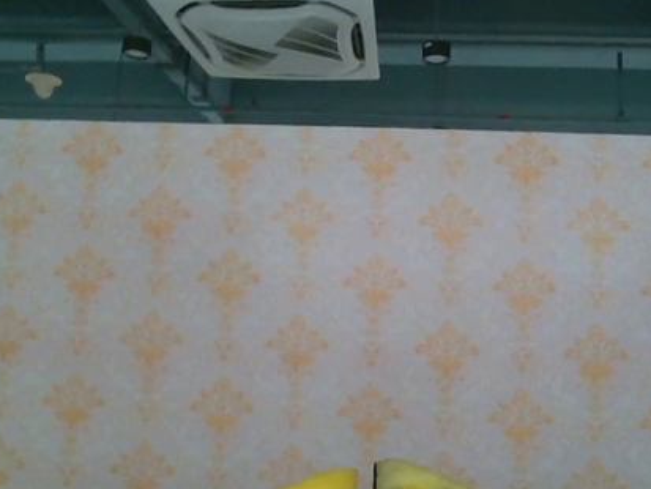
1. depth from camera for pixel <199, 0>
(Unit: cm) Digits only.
256.2
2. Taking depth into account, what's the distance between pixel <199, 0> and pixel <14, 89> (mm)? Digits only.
1112
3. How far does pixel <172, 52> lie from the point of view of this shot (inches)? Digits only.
115.6
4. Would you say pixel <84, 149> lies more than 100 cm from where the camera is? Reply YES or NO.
NO
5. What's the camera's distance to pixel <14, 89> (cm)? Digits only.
306.2
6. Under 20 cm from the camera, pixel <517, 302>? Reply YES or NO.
NO
